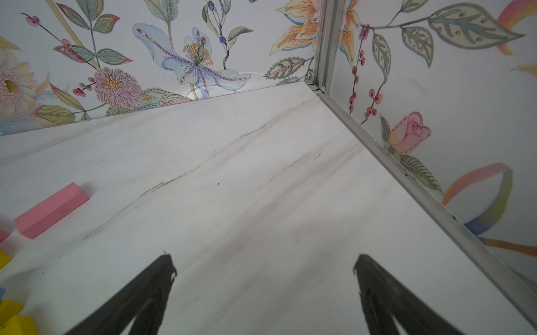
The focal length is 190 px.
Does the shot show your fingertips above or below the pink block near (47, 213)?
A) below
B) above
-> A
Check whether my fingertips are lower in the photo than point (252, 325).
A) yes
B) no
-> B
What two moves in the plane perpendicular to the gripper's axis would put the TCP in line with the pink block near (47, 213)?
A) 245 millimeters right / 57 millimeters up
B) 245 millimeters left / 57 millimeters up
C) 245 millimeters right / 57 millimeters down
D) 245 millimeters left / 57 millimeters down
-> D
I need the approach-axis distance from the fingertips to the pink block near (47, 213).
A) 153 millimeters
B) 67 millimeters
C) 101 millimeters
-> C
